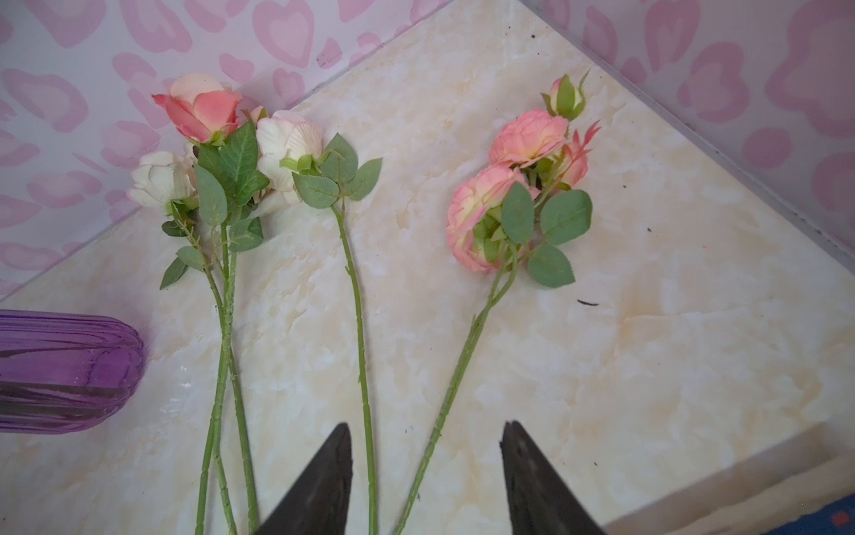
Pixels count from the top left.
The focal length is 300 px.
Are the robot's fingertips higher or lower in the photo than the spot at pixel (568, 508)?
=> higher
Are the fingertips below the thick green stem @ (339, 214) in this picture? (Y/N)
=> Y
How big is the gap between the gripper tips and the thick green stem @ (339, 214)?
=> approx. 25.5 centimetres
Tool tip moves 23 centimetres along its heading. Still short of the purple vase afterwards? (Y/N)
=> N
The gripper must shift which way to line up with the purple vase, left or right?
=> left
